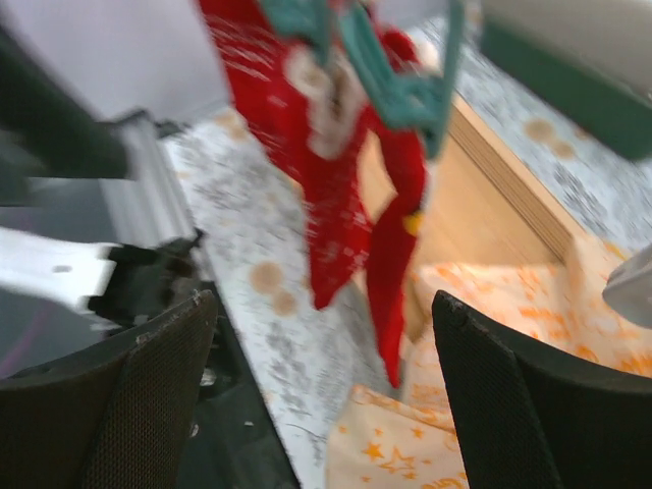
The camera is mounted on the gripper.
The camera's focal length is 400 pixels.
Query: how far forward along the gripper's axis is the teal peg @ (402, 92) relative to the finger tips
Result: Roughly 2.3 cm.
Query: how far forward along the gripper's axis is the red socks @ (341, 204) relative to the finger tips
Result: Roughly 7.9 cm.
Query: How far to the side of the end effector does the red socks @ (341, 204) lie?
Result: 0.9 cm right, approximately.
